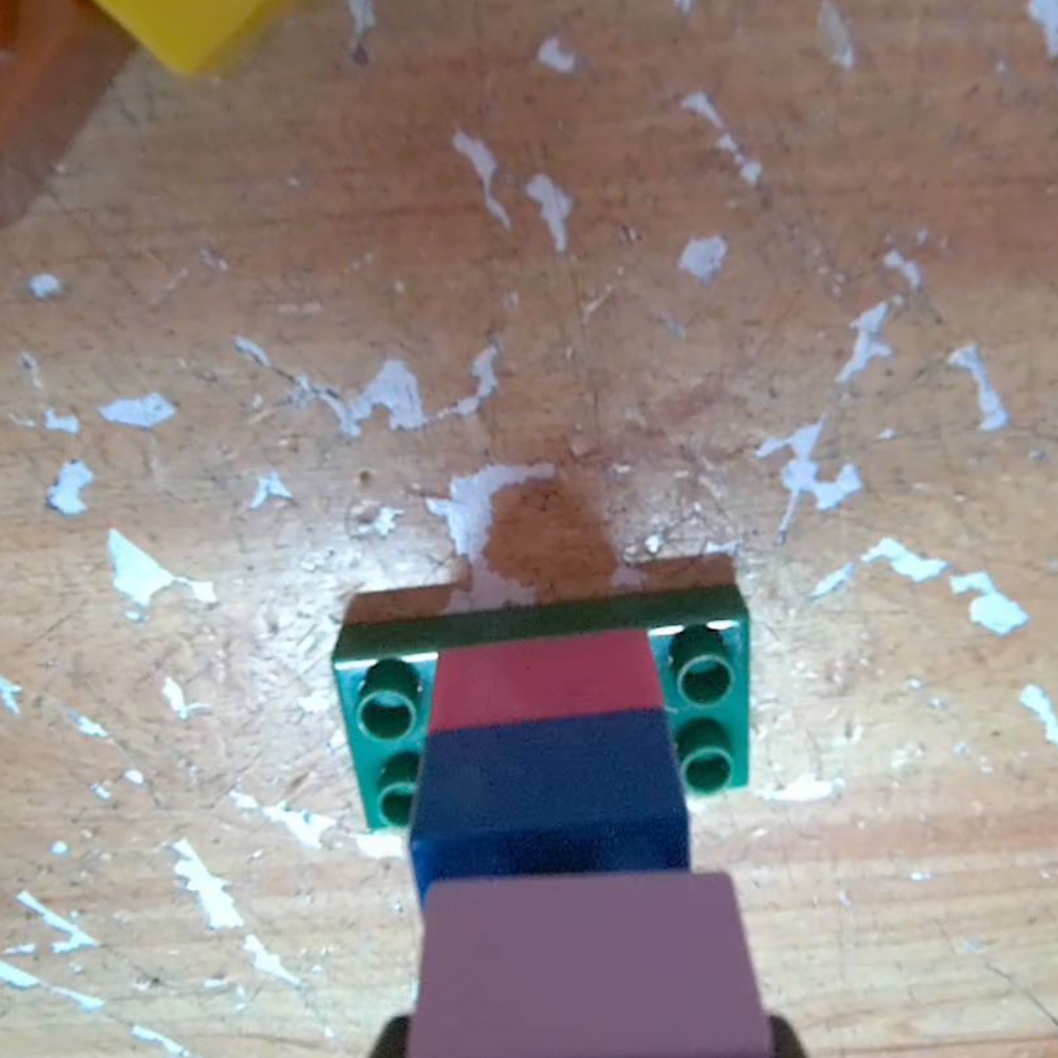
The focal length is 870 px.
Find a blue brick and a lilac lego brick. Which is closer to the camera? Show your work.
Blue brick: at (550, 797), depth ≈ 10.0 cm
Lilac lego brick: at (593, 1030), depth ≈ 7.4 cm
Comparison: 7.4 < 10.0
Answer: lilac lego brick
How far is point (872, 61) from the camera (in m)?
0.110
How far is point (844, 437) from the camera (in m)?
0.131
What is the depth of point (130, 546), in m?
0.130
